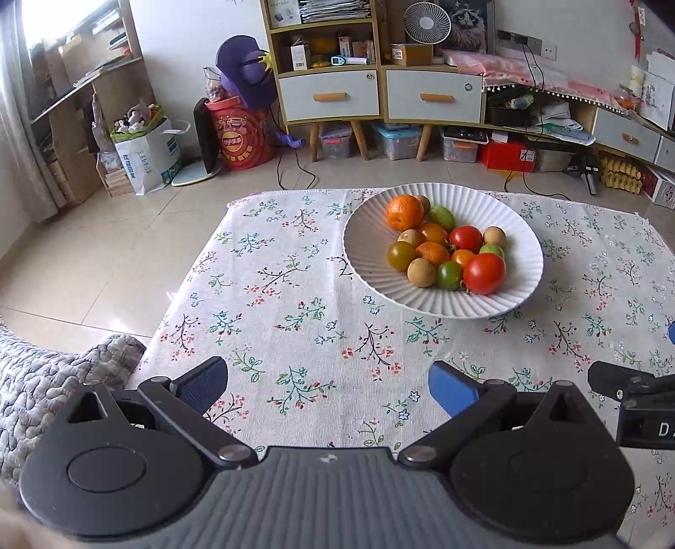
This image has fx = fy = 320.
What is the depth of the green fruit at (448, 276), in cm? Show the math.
Actual size ≈ 2.7 cm
Opposite edges: (447, 290), (451, 261)
Size in pixels = √((451 − 447)² + (290 − 261)²) = 29 px
Distance from the camera = focal length × actual size / size in pixels = 320 × 2.7 / 29 = 29.8 cm
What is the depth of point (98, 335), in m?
0.765
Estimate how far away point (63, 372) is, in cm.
22.6
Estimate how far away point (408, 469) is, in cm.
5.7
